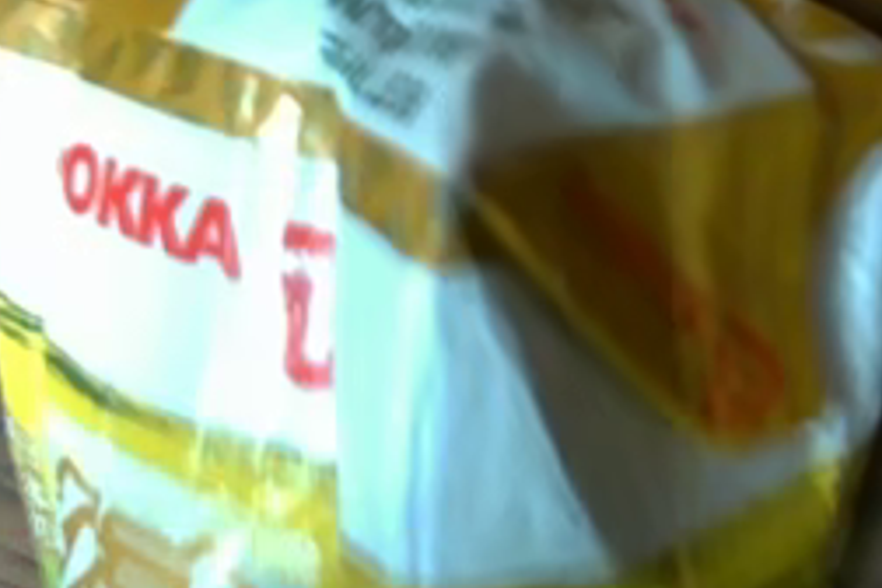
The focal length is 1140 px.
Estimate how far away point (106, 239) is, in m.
0.069
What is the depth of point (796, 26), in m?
0.069
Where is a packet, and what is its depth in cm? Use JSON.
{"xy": [453, 166], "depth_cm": 5.4}
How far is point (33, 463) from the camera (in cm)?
8.3
